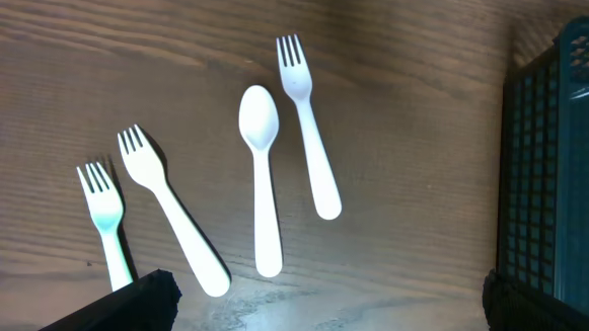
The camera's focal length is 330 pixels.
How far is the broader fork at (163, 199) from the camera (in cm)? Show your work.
Actual span ≈ 16.0 cm
Opposite edges: (123, 132), (221, 295)
Apparent span = √((221 - 123)² + (295 - 132)²) = 190 px
Distance = focal length × actual span / apparent span = 330 × 16.0 / 190 = 27.8 cm
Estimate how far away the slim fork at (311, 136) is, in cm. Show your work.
Actual span ≈ 16.5 cm
Opposite edges: (284, 36), (334, 218)
Apparent span = √((334 - 284)² + (218 - 36)²) = 189 px
Distance = focal length × actual span / apparent span = 330 × 16.5 / 189 = 28.8 cm
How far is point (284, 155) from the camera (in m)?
0.29
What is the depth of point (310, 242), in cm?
28.5
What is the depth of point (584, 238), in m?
0.30
